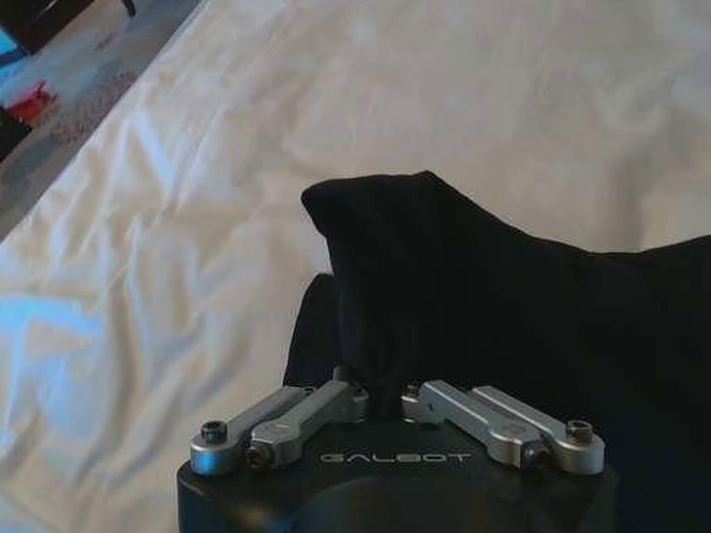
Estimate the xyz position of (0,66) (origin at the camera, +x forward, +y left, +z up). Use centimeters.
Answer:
(428.1, 286.3, 162.0)

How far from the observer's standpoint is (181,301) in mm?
408

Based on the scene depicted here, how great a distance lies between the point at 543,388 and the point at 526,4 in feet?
1.169

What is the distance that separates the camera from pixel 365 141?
1.445 ft

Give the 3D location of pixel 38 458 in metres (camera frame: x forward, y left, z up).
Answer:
(0.376, 0.220, -0.133)

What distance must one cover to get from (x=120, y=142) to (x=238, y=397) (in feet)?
1.455

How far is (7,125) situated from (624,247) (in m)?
3.453

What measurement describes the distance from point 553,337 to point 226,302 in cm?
23.5

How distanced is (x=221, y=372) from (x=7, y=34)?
477.3 centimetres

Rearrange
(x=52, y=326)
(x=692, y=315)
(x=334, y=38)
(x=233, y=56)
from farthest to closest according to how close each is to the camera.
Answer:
1. (x=233, y=56)
2. (x=334, y=38)
3. (x=52, y=326)
4. (x=692, y=315)

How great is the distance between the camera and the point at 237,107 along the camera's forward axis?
0.543 m

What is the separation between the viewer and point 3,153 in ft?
9.572

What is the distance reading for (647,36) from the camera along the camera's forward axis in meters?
0.375

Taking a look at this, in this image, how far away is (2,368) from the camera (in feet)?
1.517

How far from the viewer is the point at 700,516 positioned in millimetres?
197

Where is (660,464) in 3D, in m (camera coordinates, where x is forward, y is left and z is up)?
(0.209, -0.116, -0.075)

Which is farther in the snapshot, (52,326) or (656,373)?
(52,326)

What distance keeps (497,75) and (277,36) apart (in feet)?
0.982

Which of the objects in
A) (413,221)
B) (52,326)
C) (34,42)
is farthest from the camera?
(34,42)

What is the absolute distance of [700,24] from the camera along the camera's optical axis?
361mm

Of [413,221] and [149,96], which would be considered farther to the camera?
[149,96]

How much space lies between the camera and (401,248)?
0.211 meters
